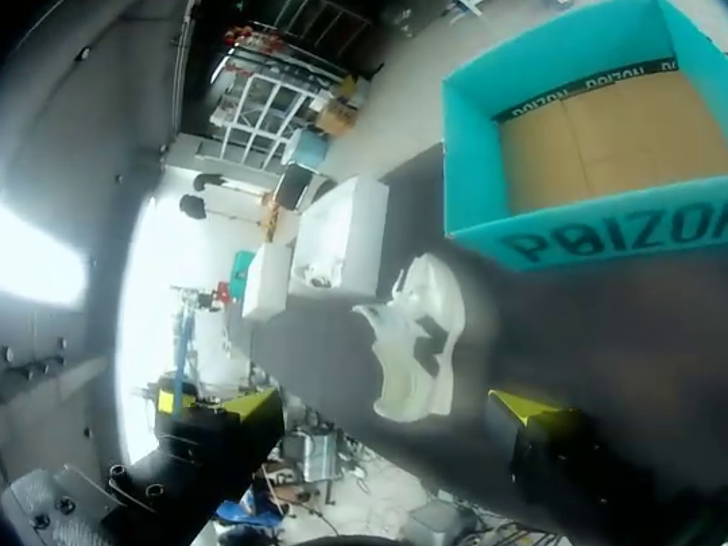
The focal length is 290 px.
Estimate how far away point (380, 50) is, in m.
2.90
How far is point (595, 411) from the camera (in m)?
0.26
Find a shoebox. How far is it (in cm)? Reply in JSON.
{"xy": [607, 134], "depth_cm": 27.1}
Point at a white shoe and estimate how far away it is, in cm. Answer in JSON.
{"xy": [418, 328], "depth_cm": 43.4}
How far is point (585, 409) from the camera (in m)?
0.27
